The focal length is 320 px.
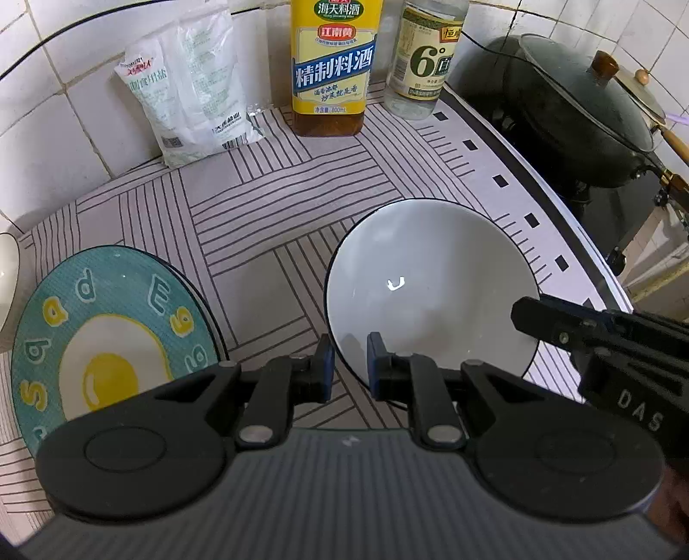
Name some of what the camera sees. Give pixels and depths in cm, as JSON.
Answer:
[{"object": "lidded black wok", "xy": [577, 112], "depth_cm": 27.4}, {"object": "salt bag", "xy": [190, 86], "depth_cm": 21.5}, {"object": "grey bowl", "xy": [431, 284], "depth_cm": 19.9}, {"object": "teal plate", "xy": [108, 340], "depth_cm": 18.6}, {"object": "cooking-wine bottle", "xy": [332, 69], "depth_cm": 24.6}, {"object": "vinegar bottle", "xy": [424, 60], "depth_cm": 27.4}]

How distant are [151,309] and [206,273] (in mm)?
59

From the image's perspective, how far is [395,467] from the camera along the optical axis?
0.167 ft

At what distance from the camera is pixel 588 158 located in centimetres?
30.9

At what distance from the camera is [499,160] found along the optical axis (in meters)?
0.34

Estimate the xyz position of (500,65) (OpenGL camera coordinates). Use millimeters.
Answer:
(279, 368, -452)

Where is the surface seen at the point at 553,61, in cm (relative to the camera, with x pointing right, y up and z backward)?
(27.8, 27.8, -29.8)

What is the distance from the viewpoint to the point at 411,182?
1.005 feet

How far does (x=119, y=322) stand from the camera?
7.60 inches

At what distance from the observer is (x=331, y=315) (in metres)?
0.16

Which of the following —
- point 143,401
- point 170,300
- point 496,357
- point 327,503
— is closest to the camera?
point 327,503

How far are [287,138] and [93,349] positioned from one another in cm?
27.2

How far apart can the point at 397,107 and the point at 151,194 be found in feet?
0.94

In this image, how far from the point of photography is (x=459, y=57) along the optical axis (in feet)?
1.33

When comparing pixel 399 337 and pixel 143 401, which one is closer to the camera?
pixel 143 401

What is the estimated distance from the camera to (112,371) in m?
0.18

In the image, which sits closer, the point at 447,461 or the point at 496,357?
the point at 447,461

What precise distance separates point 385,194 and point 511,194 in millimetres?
149
